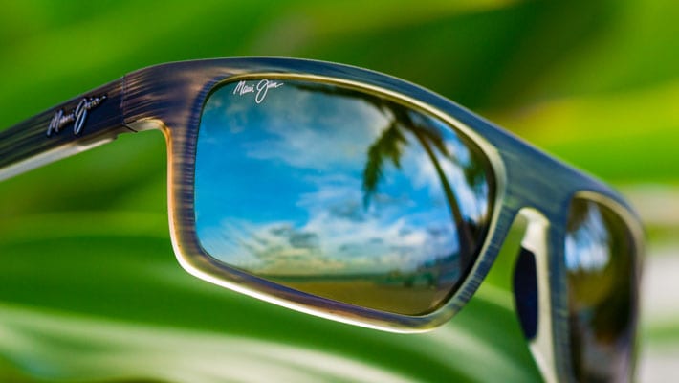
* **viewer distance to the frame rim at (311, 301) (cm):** 18.9
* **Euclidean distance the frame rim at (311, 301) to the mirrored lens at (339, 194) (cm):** 2.0
